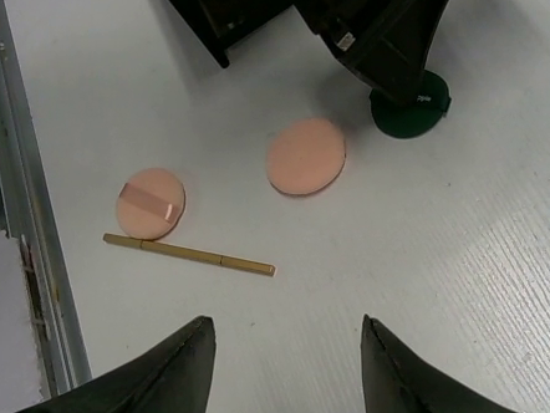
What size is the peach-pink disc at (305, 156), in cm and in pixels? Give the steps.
Physical size ≈ 5.8 cm
Edges: (268, 156), (345, 156)
Apparent size = 345 - 268 = 77 px
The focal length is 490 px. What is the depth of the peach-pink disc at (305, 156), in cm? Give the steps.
Depth = focal length · physical size / apparent size = 490 · 5.8 / 77 = 36.9 cm
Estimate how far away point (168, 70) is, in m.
0.422
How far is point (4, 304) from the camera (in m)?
0.409
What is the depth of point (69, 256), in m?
0.404
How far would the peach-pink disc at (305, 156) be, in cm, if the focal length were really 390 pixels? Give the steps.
Depth = focal length · physical size / apparent size = 390 · 5.8 / 77 = 29.4 cm
